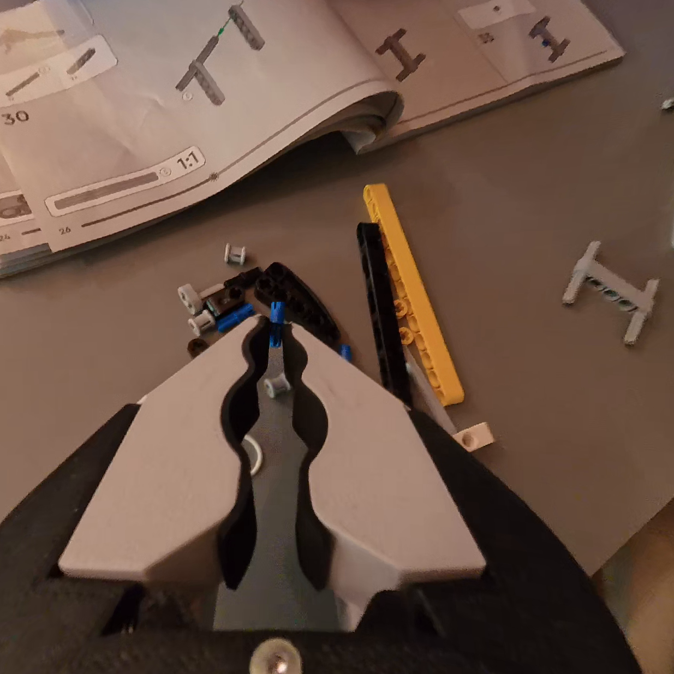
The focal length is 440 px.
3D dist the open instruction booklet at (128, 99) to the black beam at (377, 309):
5.4 inches.
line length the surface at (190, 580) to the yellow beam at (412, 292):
5.7 inches.
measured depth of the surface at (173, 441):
3.2 inches.
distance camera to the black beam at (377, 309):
7.1 inches.
